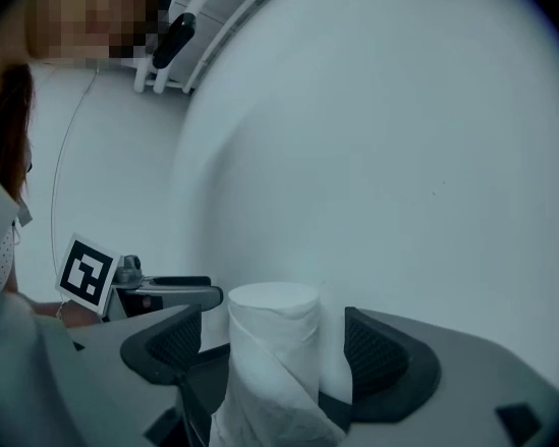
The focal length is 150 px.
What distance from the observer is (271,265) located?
0.523ft

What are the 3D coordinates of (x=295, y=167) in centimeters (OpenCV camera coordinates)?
(1.7, -5.7, 15.2)

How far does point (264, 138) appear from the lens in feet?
0.639

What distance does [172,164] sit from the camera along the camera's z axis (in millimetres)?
917

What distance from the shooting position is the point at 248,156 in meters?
0.216

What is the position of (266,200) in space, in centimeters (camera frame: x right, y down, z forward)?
(-1.5, -2.7, 17.7)

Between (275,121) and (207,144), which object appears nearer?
(275,121)

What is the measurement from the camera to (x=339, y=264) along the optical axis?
0.111m

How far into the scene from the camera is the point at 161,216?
858 millimetres

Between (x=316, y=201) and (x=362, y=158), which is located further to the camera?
(x=316, y=201)

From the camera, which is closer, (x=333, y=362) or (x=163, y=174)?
(x=333, y=362)

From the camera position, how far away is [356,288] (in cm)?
9.9

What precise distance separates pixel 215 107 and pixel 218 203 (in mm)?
359

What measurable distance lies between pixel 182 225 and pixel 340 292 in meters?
0.510

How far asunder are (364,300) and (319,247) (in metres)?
0.053

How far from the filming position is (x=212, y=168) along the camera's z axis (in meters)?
0.317

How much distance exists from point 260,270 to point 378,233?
0.127m
